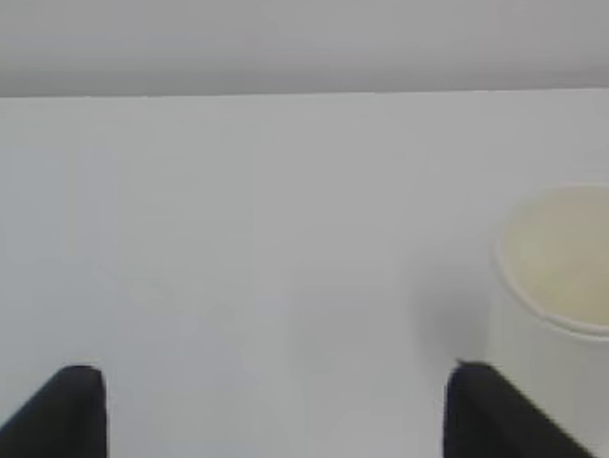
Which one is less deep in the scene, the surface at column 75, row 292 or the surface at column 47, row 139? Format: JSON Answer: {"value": "surface at column 75, row 292"}
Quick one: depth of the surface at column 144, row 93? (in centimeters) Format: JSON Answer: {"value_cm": 53.5}
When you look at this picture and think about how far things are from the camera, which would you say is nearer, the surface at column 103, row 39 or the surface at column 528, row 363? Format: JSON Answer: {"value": "surface at column 528, row 363"}
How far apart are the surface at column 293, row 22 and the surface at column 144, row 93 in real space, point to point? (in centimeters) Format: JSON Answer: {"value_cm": 10.4}
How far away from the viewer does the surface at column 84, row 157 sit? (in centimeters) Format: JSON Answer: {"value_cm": 46.4}
